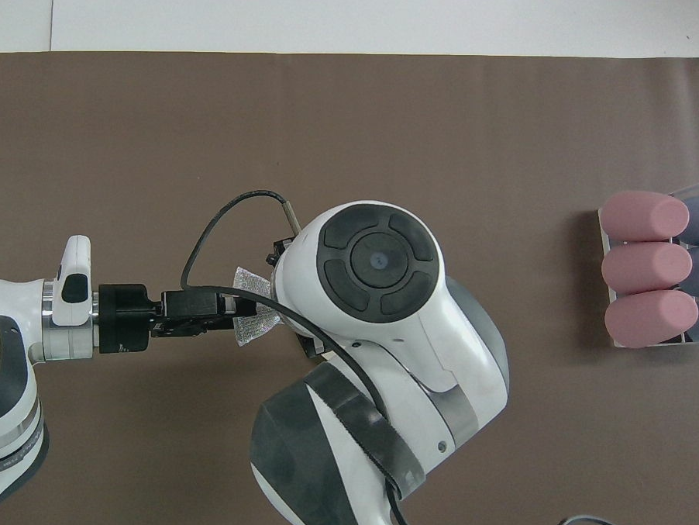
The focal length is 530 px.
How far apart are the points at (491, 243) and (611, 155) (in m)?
0.253
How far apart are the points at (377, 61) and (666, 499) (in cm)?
82.8
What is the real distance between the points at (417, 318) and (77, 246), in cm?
36.1
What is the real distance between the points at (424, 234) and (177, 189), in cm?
64.0
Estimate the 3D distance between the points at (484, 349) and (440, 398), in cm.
4.2
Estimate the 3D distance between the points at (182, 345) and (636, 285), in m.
0.674
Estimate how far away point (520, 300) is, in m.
0.849
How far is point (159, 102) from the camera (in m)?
0.890
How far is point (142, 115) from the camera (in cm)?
88.8
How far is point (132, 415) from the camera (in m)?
0.838
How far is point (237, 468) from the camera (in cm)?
82.3
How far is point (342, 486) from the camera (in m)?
0.306
